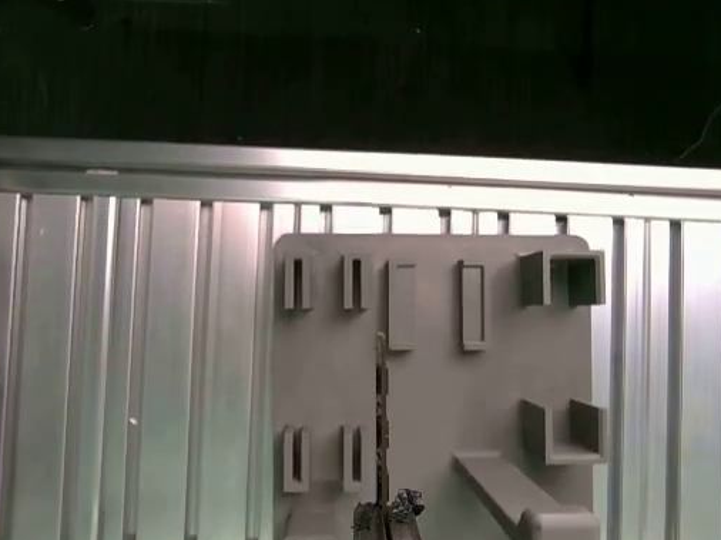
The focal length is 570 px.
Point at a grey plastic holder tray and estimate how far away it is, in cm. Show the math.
Pixel: (483, 315)
Opposite edges: (274, 409), (600, 409)
Apparent size = 600 - 274 = 326 px
Actual size: about 20.0 cm
Distance = focal length * actual size / apparent size = 570 * 20.0 / 326 = 35.0 cm
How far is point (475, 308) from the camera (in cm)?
35.8
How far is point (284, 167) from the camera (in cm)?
37.3
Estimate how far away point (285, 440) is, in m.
0.342
